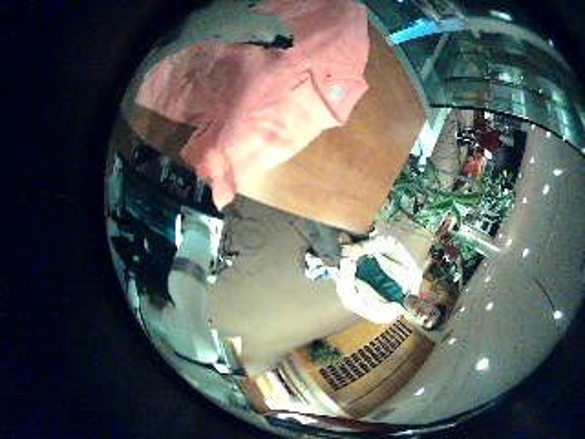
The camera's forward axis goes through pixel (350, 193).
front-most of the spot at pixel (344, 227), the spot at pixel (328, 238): the spot at pixel (344, 227)
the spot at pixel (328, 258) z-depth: 0.782 m
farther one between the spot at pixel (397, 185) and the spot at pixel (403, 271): the spot at pixel (403, 271)
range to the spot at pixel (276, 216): 1.059 m
